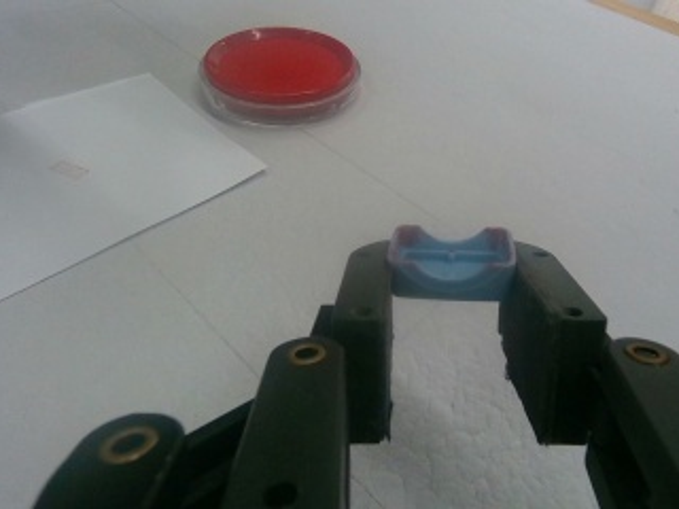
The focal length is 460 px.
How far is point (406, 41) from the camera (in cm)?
29.4
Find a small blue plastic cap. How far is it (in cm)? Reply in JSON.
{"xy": [453, 270], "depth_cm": 8.1}
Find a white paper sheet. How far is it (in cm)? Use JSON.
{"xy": [83, 166], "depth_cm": 18.7}
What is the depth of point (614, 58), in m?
0.314
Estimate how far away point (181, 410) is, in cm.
12.6
